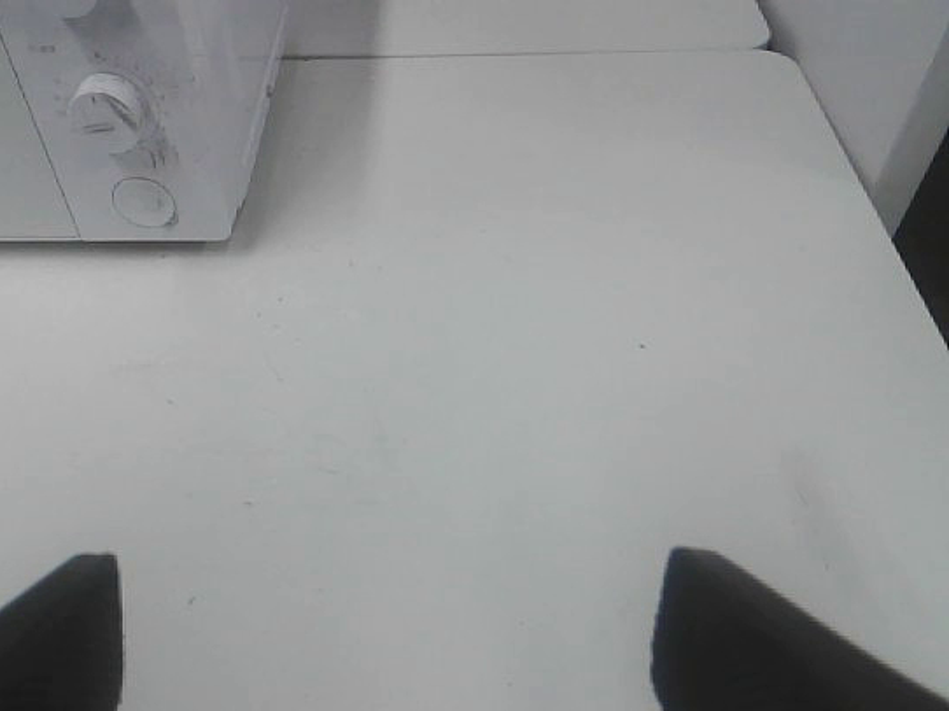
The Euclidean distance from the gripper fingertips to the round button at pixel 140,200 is 43.6 centimeters.
